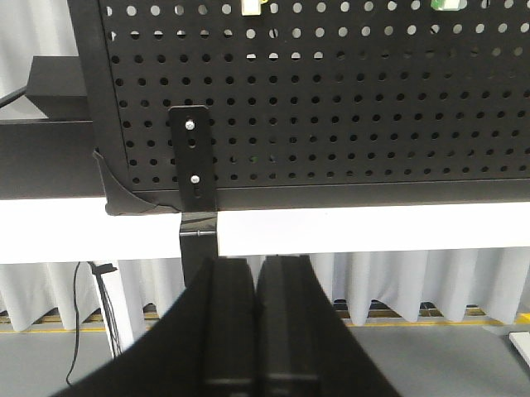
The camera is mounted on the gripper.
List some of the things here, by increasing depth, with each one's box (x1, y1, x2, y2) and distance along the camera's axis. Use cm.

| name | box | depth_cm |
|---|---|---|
| black perforated metal panel | [100, 0, 530, 191] | 31.5 |
| black metal bracket | [169, 106, 218, 285] | 32.1 |
| black metal bracket | [26, 56, 91, 120] | 35.2 |
| black cable | [88, 261, 122, 357] | 72.3 |
| white corrugated panel | [0, 248, 530, 331] | 127.8 |

